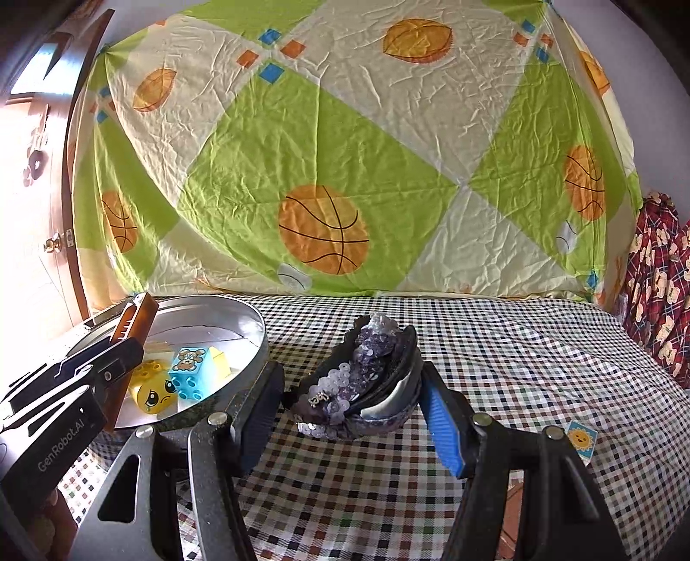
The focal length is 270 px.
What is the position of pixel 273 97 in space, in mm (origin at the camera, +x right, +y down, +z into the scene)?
(-132, -352, 356)

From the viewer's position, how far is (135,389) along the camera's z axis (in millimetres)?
182

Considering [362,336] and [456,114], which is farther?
[456,114]

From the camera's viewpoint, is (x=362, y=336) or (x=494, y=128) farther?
(x=494, y=128)

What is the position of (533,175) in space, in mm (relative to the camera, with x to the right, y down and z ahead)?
(346, -226, 366)

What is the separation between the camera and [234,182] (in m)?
0.417

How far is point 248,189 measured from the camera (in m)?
0.421

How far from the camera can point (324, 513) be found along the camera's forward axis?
0.437ft

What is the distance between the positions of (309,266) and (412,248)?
18.6cm

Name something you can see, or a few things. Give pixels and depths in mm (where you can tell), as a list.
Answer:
- sun sticker (580, 438)
- yellow sad-face toy (155, 395): 199 mm
- blue bear block (194, 373): 189 mm
- purple sequined hair clip (358, 384): 106 mm

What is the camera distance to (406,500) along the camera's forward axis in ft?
0.460

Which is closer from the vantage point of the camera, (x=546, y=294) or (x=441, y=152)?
(x=441, y=152)

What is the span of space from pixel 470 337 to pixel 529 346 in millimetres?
93

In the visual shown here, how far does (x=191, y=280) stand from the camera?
0.515 m

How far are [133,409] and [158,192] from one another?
46.8cm

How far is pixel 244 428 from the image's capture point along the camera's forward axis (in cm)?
7.1

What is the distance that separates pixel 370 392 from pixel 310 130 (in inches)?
16.80

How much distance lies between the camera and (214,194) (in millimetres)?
426
